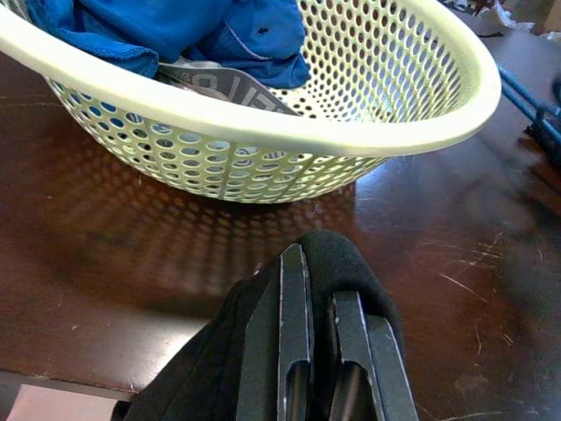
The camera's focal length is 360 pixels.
Can you tell how far the point at (458,246) is from the camera? -> 0.243 meters
How far does the camera sit from the pale green basket at (262,131)? -> 0.107 meters
distance from the pale green basket at (262,131) to the point at (174,189)? -> 0.122 meters
Which is further into the scene, the point at (244,234) or the point at (359,326)? -> the point at (244,234)
Which is farther from the spot the photo was taken from, the point at (179,322) or the point at (174,189)? -> the point at (174,189)
Estimate the true distance between the point at (179,322) and the point at (244,234). -> 0.062 meters
Looking at this photo, what's the depth of the point at (244,202)? -> 0.201 meters
depth from camera for the point at (21,380) -> 0.135 meters
